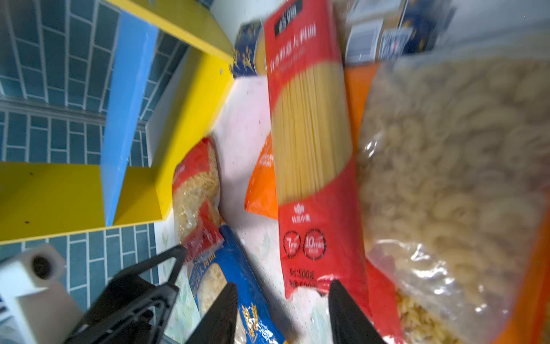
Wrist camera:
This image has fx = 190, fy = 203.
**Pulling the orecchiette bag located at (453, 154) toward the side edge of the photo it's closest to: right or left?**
right

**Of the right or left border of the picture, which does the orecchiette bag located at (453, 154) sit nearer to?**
right

